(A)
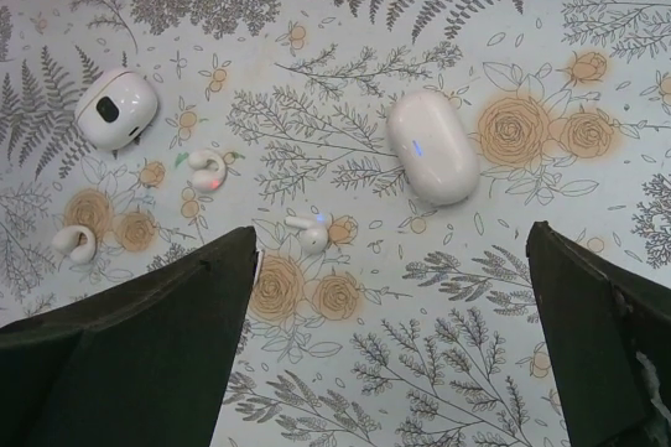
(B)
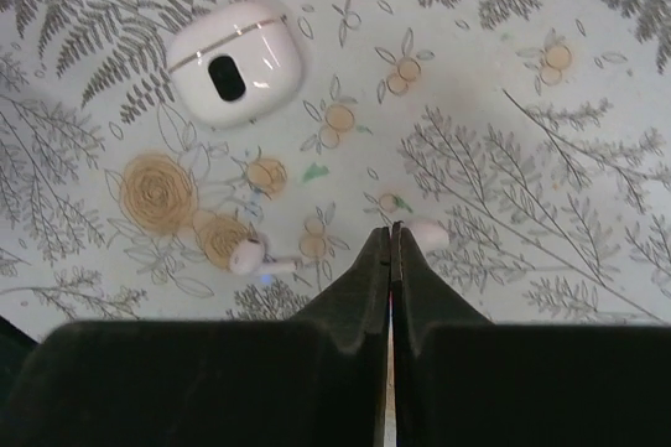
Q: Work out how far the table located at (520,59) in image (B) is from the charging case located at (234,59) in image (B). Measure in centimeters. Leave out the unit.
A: 11.5
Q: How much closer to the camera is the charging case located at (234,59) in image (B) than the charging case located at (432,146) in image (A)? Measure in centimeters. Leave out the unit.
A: 7.4
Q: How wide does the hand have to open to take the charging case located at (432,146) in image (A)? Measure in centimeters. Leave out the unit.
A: 3.9
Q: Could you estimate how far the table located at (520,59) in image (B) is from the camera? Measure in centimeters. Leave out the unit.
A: 19.9
